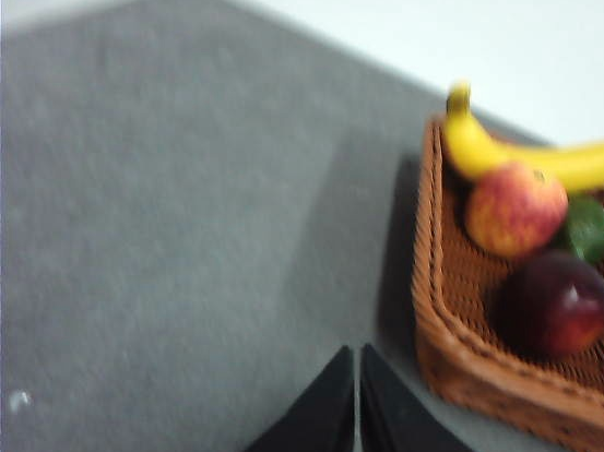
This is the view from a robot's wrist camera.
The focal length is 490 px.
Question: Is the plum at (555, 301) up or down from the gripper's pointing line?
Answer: Down.

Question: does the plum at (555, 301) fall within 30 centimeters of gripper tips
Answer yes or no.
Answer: Yes.

